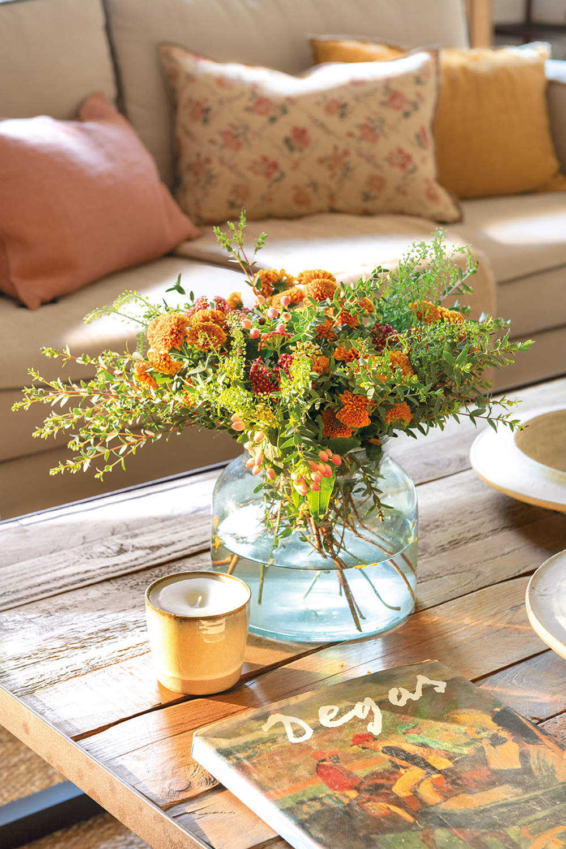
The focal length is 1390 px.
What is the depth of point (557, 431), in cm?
161.4
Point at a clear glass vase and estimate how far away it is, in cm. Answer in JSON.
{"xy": [318, 570], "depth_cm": 125.0}
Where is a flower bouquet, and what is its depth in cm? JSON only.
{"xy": [300, 421], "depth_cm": 115.2}
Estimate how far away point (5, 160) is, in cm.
220.3
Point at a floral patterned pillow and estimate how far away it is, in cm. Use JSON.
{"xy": [306, 139], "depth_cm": 268.1}
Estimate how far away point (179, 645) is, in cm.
116.4
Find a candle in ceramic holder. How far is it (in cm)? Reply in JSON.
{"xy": [198, 630], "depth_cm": 115.5}
